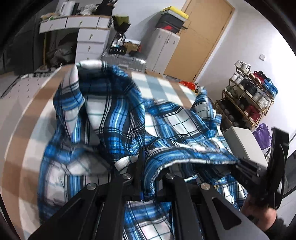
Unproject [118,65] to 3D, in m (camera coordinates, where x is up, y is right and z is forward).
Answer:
(0.596, -0.281, 0.972)

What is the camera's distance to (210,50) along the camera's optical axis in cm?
143.6

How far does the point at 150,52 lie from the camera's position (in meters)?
1.088

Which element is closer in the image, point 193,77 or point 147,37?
point 147,37

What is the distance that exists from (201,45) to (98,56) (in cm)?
157.9

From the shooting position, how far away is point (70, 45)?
85.3 cm

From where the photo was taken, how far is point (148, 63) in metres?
1.188

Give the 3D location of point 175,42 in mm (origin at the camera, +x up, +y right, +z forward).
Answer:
(945, 323, 998)

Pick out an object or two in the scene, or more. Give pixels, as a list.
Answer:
- striped cover [24,114]
- shoe rack [250,99]

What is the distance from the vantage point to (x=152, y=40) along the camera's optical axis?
109.8 cm

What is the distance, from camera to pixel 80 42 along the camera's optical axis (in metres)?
0.815

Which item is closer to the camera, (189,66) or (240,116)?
(240,116)

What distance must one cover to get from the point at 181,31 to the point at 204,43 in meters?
0.471

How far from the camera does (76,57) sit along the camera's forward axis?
92.6 centimetres

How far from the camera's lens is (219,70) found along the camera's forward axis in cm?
139.2

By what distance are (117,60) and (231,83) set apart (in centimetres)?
133.8

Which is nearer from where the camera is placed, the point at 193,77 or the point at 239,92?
the point at 239,92

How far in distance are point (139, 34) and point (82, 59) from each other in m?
0.811
